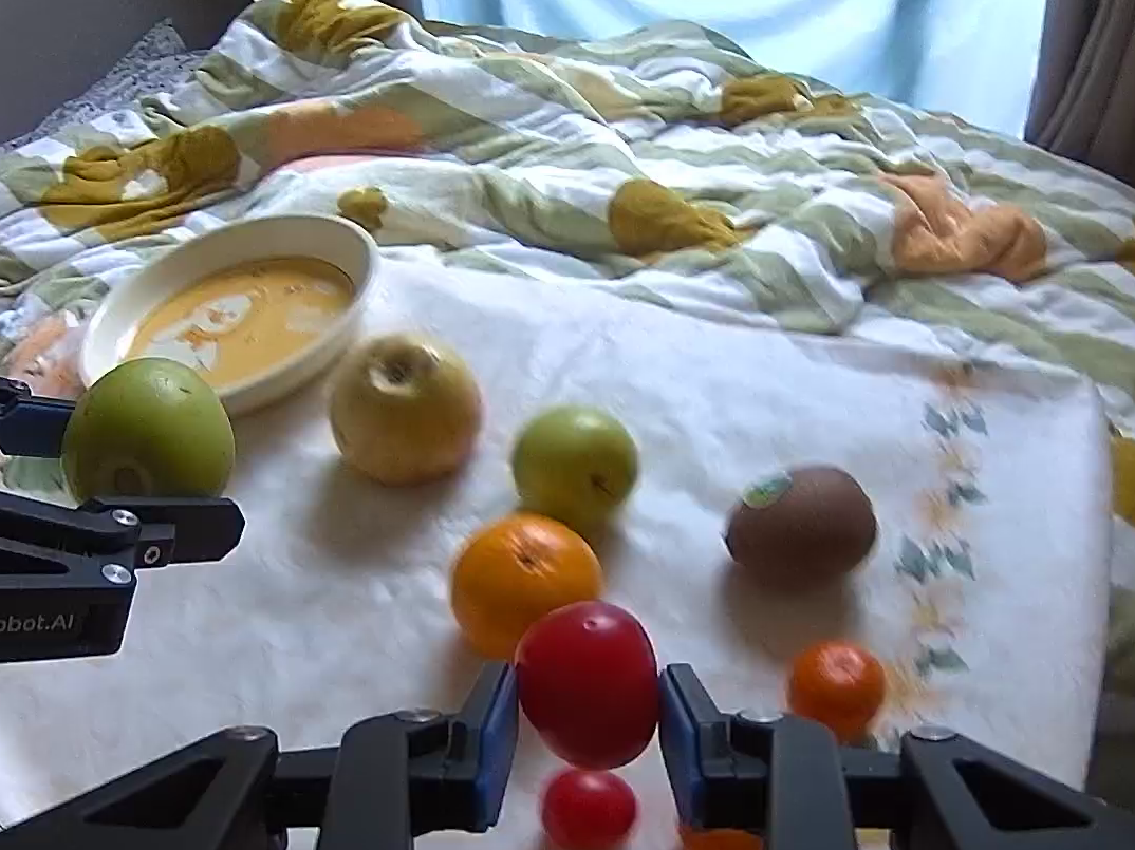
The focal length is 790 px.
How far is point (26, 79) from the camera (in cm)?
102.1
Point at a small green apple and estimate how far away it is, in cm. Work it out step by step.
Pixel: (574, 467)
Edge pixels: (518, 435), (629, 497)
Size in pixels = √((629 − 518)² + (497 − 435)²) = 127 px
Physical size ≈ 5.2 cm
Distance = focal length × physical size ÷ size in pixels = 790 × 5.2 ÷ 127 = 32.3 cm
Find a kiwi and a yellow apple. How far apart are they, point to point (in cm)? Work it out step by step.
Kiwi: pixel (801, 523), depth ≈ 29.7 cm
Yellow apple: pixel (405, 412), depth ≈ 33.0 cm
Difference across the image ≈ 16.7 cm
Depth difference = 33.0 − 29.7 = 3.3 cm
Distance = √(difference across the image² + depth difference²) = √(16.7² + 3.3²) = 17.0 cm
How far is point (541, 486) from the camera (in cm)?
32.1
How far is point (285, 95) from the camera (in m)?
1.057
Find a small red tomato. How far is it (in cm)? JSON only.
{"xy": [588, 810], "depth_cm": 23.9}
